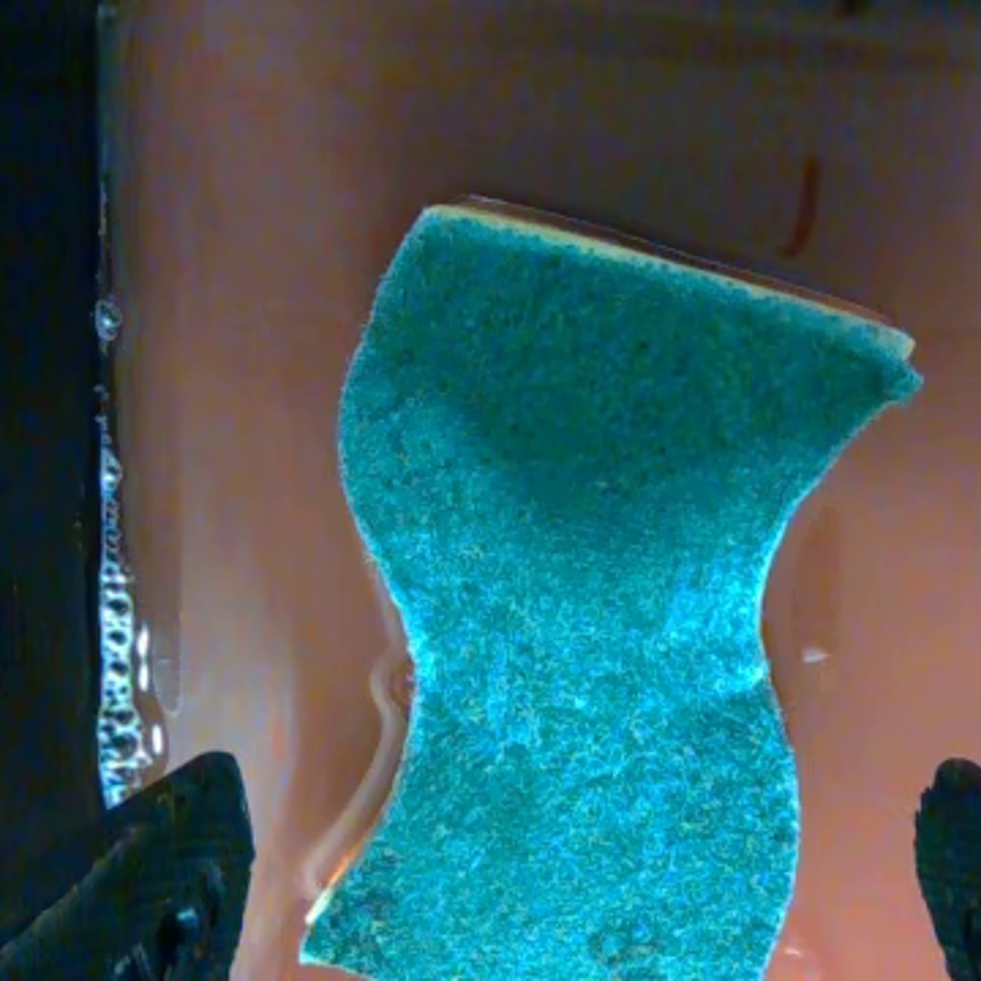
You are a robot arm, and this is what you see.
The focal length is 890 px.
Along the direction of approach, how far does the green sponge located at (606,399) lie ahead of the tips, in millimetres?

roughly 38 millimetres

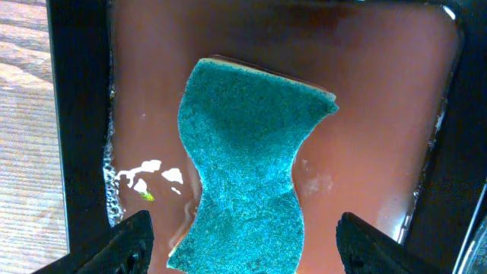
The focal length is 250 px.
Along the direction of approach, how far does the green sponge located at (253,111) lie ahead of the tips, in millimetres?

roughly 35 millimetres

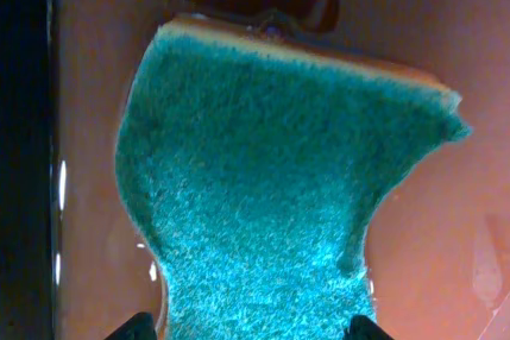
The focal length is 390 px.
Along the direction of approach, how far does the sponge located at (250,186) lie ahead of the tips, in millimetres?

roughly 13 millimetres

